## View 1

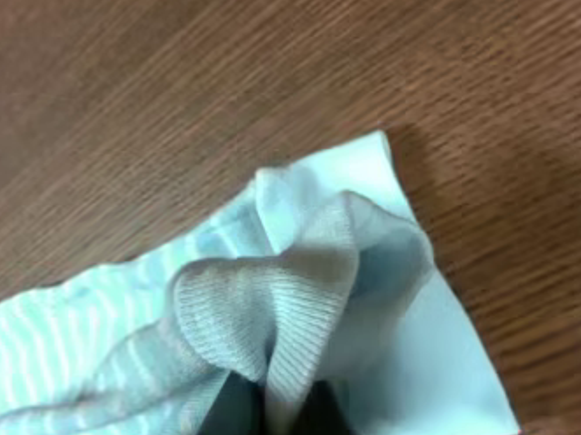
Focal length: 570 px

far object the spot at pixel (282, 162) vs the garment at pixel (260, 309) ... the spot at pixel (282, 162)
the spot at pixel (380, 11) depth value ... 13.3 centimeters
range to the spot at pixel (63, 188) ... 18.8 centimeters
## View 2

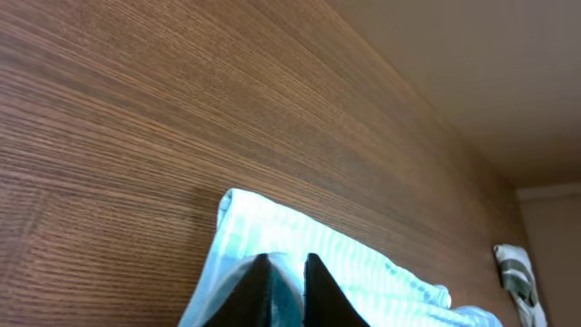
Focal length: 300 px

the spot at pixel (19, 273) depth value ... 11.0 centimeters
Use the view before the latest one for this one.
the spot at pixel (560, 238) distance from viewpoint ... 11.5 centimeters
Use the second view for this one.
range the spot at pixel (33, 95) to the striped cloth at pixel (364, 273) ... 23.7 centimeters
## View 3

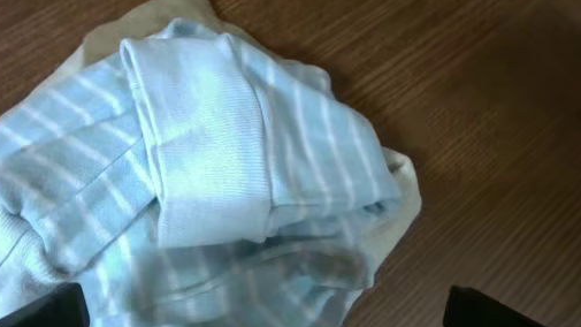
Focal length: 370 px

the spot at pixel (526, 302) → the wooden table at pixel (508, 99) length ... 9.1 centimeters
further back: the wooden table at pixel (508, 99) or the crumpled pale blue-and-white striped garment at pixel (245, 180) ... the wooden table
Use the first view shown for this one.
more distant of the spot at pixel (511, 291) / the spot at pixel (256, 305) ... the spot at pixel (511, 291)
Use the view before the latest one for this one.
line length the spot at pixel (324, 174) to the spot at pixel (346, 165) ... 3.4 centimeters
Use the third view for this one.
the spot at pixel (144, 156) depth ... 11.9 centimeters
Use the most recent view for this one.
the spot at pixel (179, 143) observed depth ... 11.7 centimeters
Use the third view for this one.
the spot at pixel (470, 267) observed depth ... 15.7 centimeters
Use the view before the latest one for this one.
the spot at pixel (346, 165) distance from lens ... 27.2 centimeters
